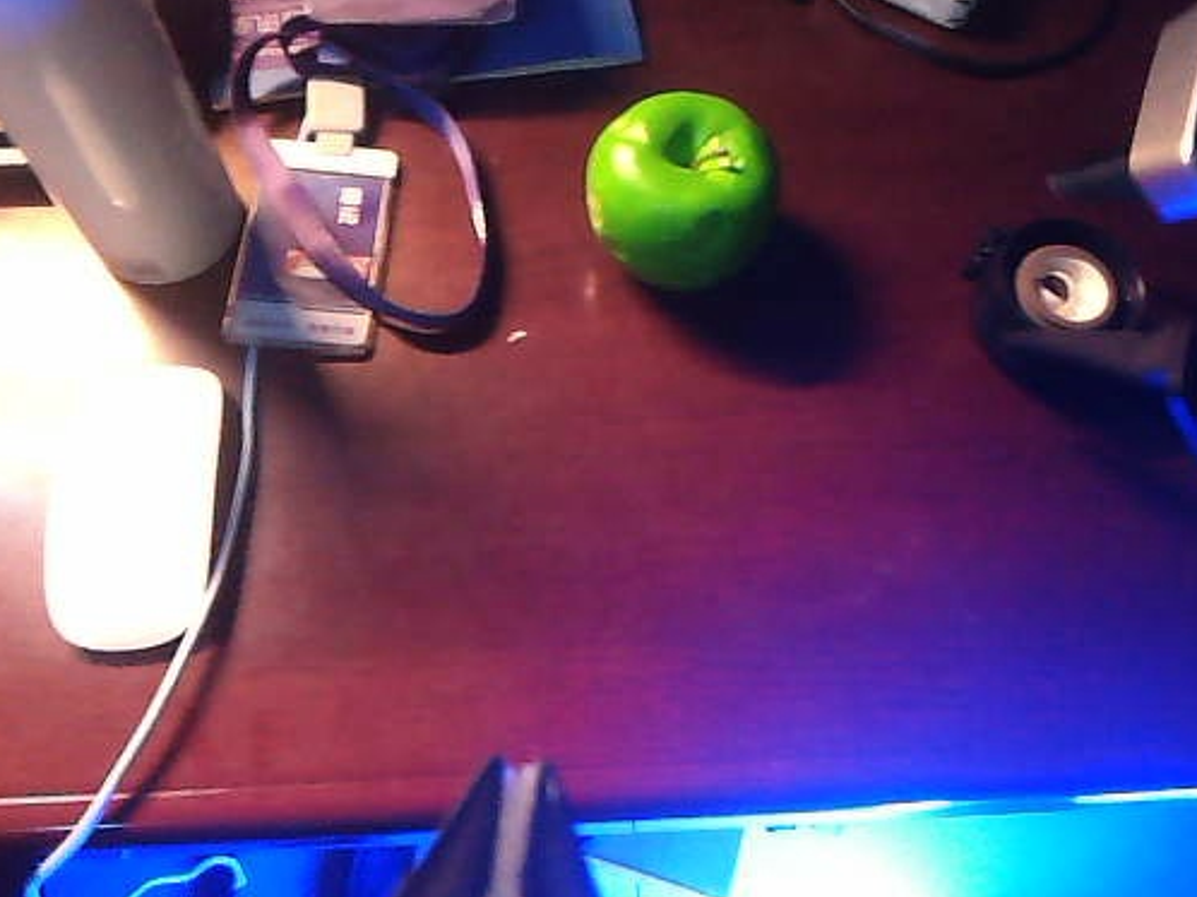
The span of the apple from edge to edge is 77 mm.
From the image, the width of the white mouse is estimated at 62 mm.
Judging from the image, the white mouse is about 110 mm long.
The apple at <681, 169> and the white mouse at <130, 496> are 247 mm apart.
